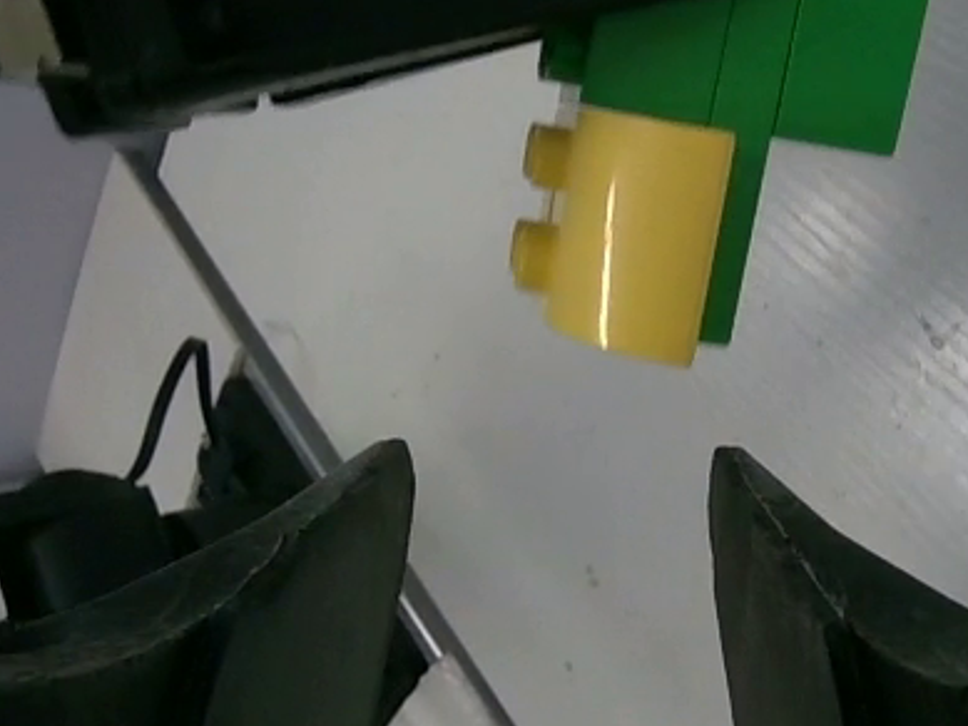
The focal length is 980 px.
[request] What forward advance puts the fingertips level with the yellow brick? Tell me briefly.
[reply] I'd say 14 mm.
[request] Estimate the left/right move needed to align the gripper with the yellow brick. Tell me briefly.
[reply] It's 11 mm to the right.
